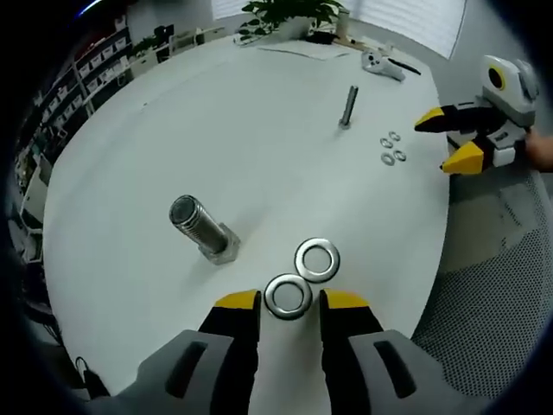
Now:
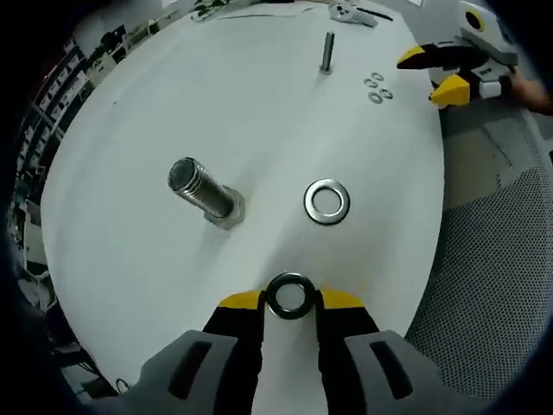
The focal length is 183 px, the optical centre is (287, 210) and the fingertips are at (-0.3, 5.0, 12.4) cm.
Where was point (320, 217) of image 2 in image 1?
[307, 274]
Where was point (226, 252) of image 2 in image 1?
[215, 284]
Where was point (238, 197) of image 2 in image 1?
[233, 238]
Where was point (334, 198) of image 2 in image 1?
[325, 257]
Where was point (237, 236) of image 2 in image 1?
[227, 272]
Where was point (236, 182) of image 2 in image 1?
[233, 223]
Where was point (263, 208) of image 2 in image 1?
[255, 253]
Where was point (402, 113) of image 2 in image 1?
[412, 177]
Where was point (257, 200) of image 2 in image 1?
[252, 244]
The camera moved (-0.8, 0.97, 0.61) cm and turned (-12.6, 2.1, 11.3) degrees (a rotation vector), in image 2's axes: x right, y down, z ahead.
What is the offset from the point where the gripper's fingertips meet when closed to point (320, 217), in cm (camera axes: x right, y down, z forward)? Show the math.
In image 1: (307, 274)
Lens distortion: too large to triangulate
Depth ~ 13.7 cm
Right of the camera = (x - centre x) * depth / focal length = (320 - 287) * 13.7 / 183 = 2.5 cm
Down from the camera = (y - centre y) * depth / focal length = (217 - 210) * 13.7 / 183 = 0.5 cm
Offset = (right, down, depth) - fingertips = (2.5, 0.5, 13.7) - (-0.3, 5.0, 12.4) = (2.8, -4.5, 1.3) cm
Between the fingers? no
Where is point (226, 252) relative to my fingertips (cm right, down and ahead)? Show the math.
In image 1: (215, 284)
Lens distortion: too large to triangulate
Depth ~ 13.2 cm
Right of the camera ~ -4.7 cm
Down from the camera ~ 3.2 cm
Offset = (right, down, depth) - fingertips = (-4.7, 3.2, 13.2) - (-0.3, 5.0, 12.4) = (-4.4, -1.8, 0.8) cm
Between the fingers? maybe
